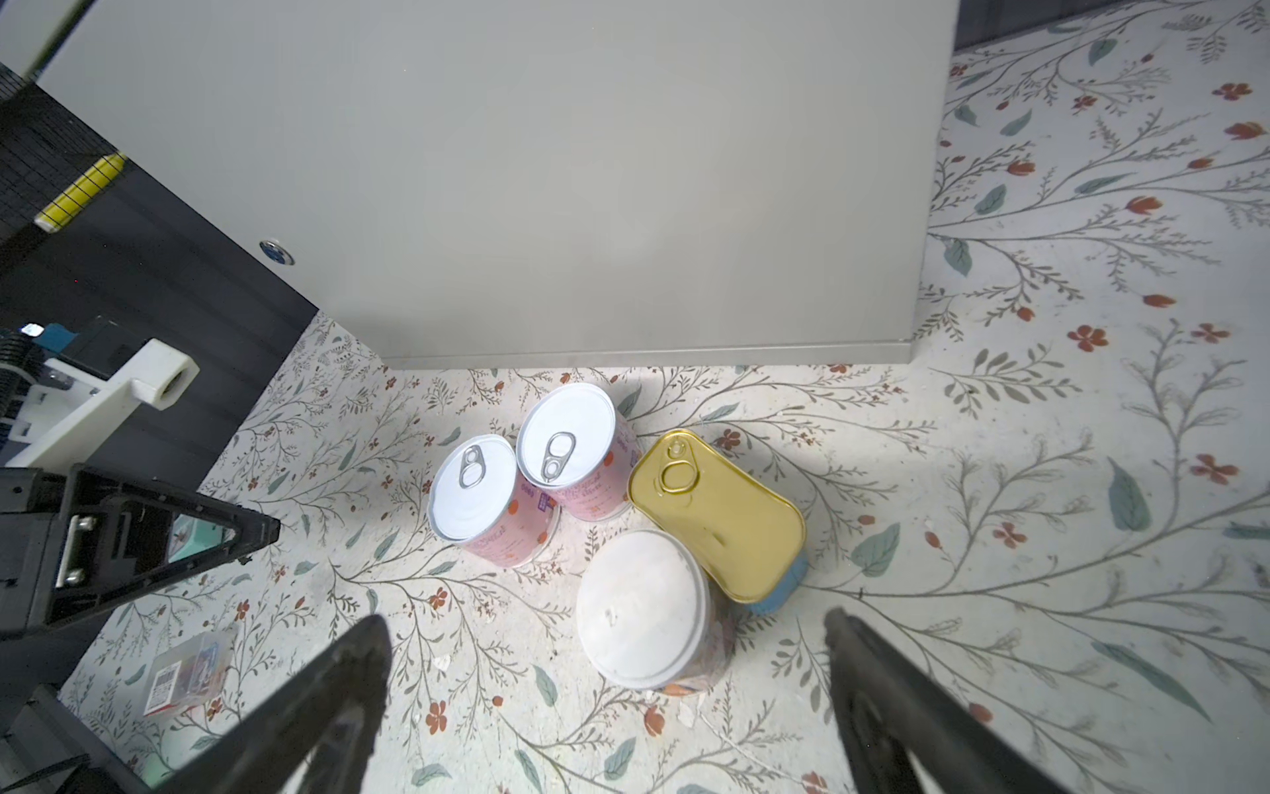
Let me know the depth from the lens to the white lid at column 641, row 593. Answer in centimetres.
21.1
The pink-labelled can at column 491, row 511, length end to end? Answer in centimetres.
9.5
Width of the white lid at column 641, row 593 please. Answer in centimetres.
6.4
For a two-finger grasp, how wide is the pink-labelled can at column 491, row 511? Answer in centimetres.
6.4
